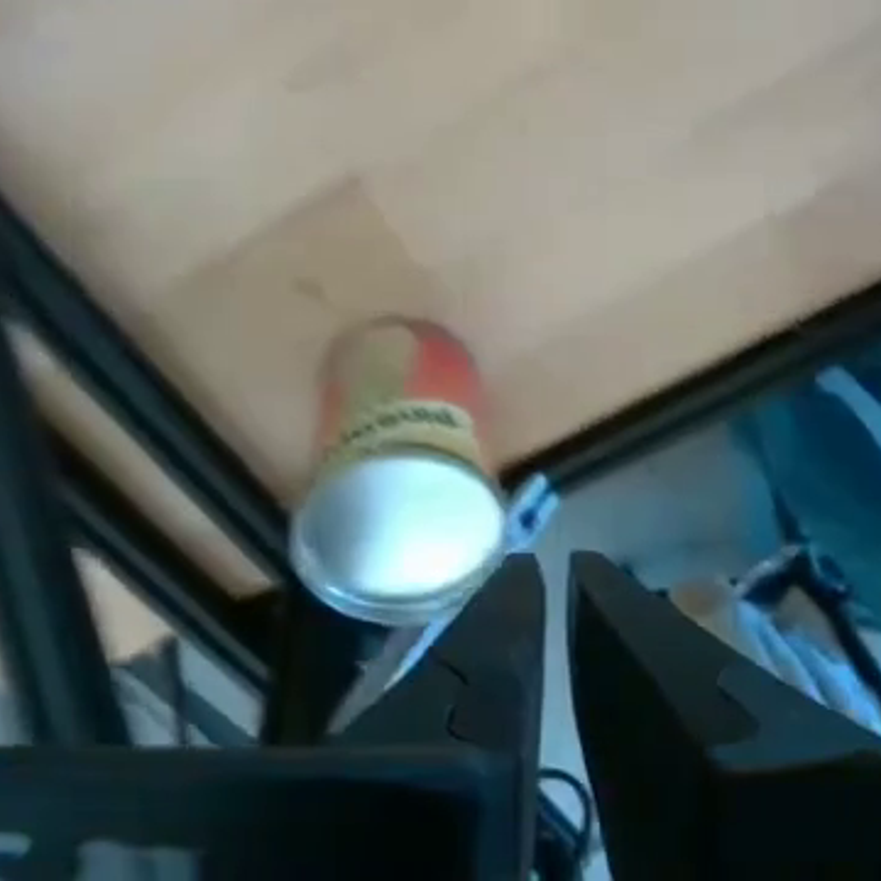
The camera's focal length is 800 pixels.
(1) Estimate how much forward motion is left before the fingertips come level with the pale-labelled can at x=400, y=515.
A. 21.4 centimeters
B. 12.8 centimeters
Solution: B
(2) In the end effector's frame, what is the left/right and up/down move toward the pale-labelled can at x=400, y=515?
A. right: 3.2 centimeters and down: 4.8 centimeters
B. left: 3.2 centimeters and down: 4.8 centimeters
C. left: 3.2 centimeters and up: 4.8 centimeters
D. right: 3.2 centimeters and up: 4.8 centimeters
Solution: B
